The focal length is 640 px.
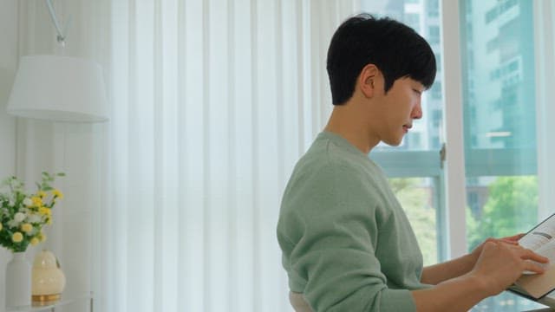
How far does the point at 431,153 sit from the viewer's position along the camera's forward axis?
278cm

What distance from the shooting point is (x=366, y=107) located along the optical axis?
1.09 metres

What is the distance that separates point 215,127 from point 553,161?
1.46 m

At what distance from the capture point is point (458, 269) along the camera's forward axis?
1.29 meters

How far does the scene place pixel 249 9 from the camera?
9.03ft

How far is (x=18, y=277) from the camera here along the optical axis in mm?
2244

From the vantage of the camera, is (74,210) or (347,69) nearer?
(347,69)

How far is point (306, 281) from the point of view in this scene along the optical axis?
1026mm

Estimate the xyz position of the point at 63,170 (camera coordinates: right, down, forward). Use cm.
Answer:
(-90, 6, 270)

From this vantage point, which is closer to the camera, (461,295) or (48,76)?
(461,295)

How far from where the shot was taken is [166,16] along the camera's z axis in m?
2.75

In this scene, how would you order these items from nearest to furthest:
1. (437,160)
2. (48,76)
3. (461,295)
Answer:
(461,295), (48,76), (437,160)

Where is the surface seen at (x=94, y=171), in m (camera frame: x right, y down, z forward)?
(-0.77, 0.06, 2.70)

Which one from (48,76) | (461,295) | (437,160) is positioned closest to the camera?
(461,295)

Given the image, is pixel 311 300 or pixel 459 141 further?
pixel 459 141

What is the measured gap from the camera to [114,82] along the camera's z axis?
274 centimetres

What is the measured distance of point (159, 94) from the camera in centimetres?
272

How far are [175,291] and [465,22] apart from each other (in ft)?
5.63

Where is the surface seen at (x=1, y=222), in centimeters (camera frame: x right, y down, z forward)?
(-94, 23, 219)

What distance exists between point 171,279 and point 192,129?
2.10ft

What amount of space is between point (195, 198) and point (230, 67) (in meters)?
0.58

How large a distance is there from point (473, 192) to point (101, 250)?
1609 millimetres

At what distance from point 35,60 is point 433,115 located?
164 centimetres
